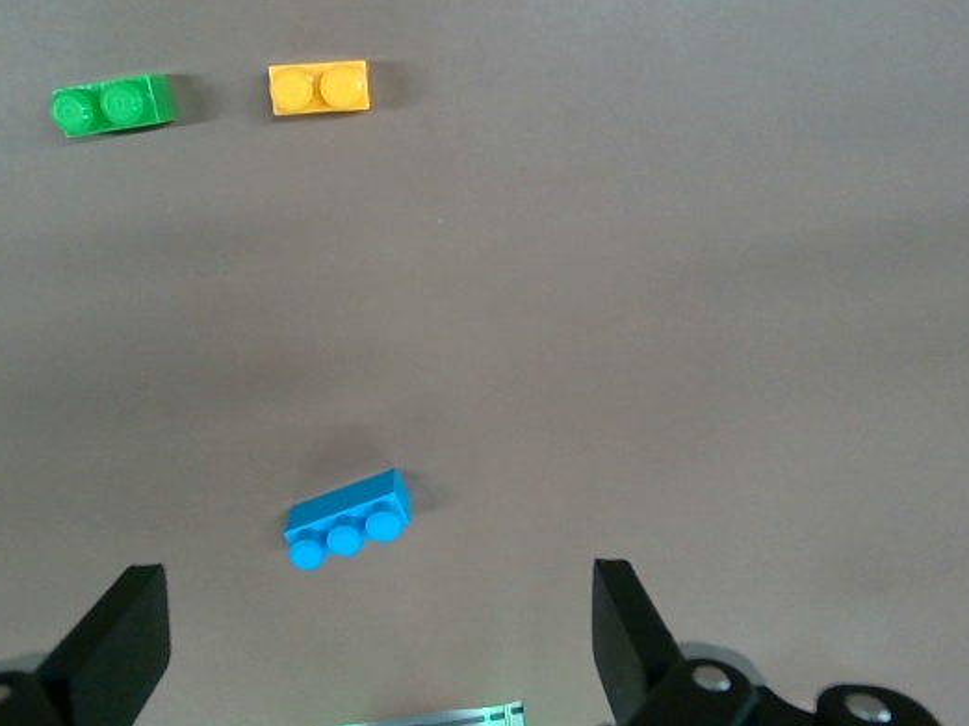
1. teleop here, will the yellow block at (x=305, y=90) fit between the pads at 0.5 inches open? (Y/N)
N
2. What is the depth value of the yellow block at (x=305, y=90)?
roughly 17.7 inches
